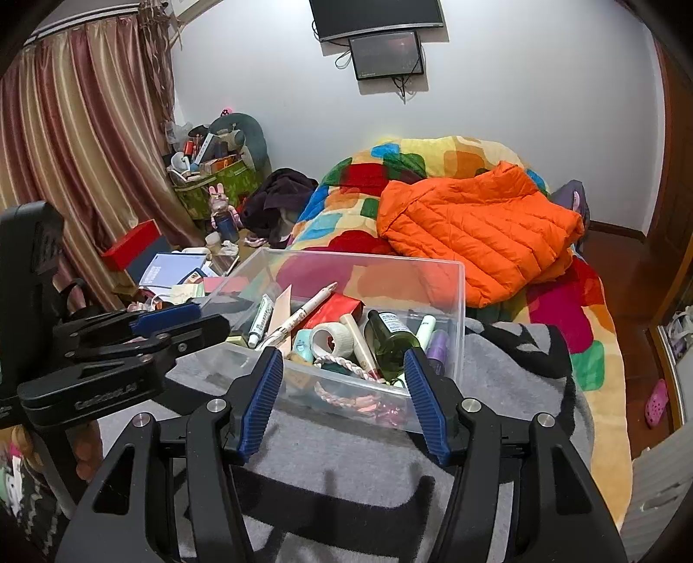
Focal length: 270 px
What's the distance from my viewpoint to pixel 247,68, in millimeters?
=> about 1315 mm
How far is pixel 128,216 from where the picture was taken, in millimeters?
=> about 1317 mm
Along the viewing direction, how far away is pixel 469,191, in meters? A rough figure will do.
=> about 0.53 m
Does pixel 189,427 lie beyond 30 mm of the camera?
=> yes
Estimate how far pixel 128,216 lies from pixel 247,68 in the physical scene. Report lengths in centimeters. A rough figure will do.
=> about 130 cm
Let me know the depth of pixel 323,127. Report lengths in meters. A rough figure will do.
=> about 1.54 m
